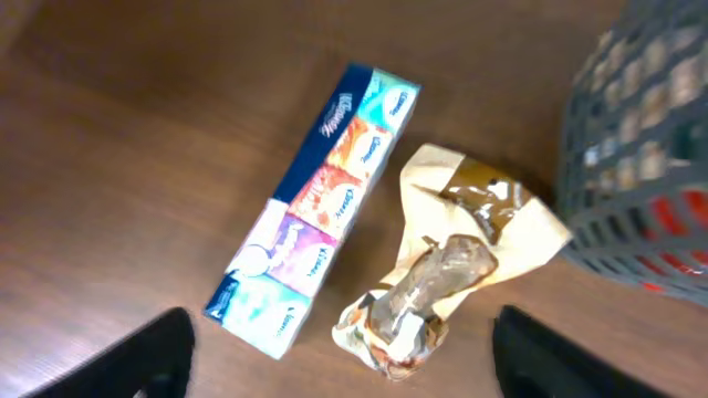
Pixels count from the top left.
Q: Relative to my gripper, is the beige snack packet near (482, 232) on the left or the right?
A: right
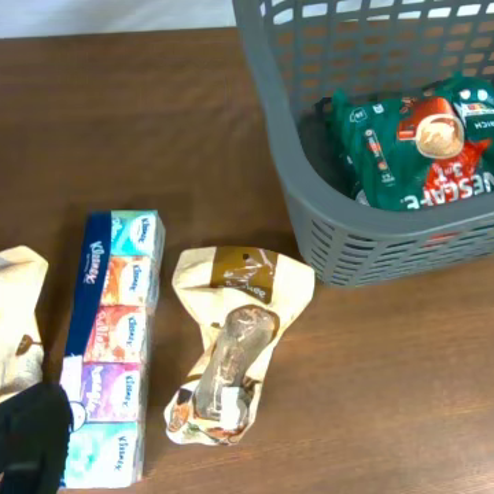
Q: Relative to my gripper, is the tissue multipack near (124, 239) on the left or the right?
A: left
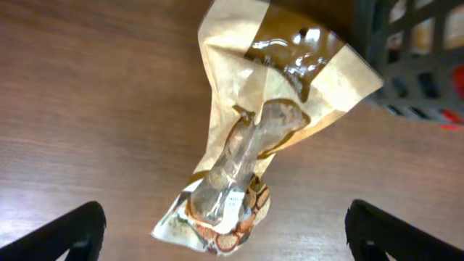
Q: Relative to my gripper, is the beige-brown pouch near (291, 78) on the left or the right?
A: right
